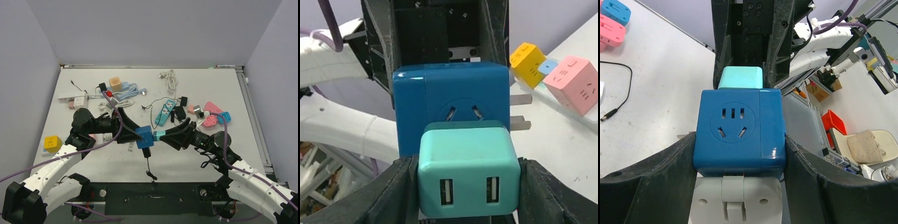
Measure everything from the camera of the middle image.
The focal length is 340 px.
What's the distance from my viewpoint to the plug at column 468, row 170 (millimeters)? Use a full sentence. Relative to the camera, the plug at column 468, row 170 sits at a depth of 127 millimeters.
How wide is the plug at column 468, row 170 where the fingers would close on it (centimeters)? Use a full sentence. The plug at column 468, row 170 measures 3.9 centimeters across.
